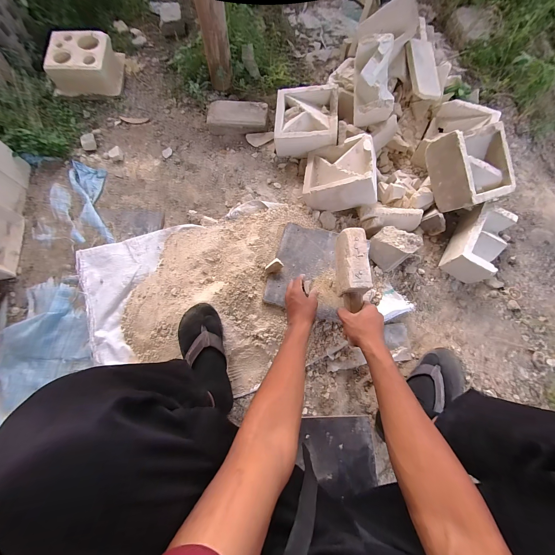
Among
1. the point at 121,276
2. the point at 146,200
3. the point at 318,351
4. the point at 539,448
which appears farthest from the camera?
the point at 146,200

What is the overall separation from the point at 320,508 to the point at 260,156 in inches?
36.18

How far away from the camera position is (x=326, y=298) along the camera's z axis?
2.100 ft

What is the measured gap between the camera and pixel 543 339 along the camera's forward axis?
0.658 m

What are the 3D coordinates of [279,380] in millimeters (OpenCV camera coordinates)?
(3, 156, 374)

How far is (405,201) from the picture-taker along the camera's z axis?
754 mm

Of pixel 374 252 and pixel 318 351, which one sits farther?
pixel 374 252

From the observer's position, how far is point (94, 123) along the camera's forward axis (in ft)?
3.182

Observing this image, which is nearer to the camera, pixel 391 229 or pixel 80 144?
pixel 391 229

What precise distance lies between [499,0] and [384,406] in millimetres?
1663

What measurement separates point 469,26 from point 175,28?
4.076 feet

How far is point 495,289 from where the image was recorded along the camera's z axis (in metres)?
0.705

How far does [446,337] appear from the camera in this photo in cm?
67.6

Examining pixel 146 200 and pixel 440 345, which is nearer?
pixel 440 345

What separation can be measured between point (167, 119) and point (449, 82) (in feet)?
3.413

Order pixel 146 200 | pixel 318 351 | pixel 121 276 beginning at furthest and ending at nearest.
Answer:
1. pixel 146 200
2. pixel 121 276
3. pixel 318 351

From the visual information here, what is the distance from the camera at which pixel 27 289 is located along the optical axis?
701 mm

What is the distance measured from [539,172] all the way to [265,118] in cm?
98.7

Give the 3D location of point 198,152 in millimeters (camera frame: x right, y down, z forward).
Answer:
(-284, -451, 890)

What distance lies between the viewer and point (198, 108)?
37.61 inches

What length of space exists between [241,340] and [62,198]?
0.780 metres

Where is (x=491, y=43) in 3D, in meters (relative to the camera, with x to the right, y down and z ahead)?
(0.822, -0.900, 0.950)

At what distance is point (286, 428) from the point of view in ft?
1.059
